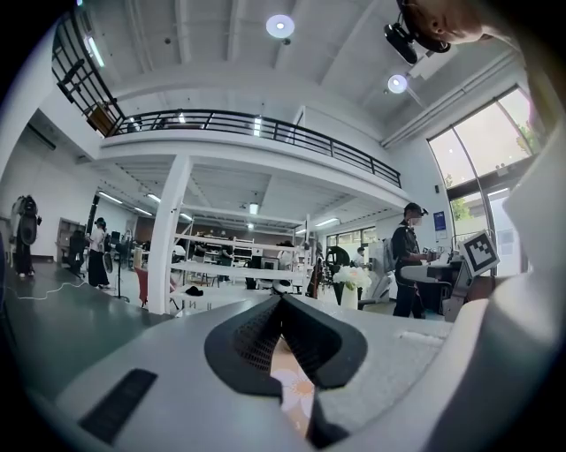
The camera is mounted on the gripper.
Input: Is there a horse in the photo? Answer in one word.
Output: No
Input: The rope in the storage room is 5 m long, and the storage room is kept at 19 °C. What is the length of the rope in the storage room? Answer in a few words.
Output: 5 m
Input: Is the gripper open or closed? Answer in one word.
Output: Closed
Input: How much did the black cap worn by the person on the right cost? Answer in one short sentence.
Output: I can't tell its price from the photo.
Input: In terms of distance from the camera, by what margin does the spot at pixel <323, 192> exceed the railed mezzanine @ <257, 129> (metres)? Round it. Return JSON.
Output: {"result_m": 0.8}
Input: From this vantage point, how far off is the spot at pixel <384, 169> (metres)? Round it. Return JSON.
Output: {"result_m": 3.1}
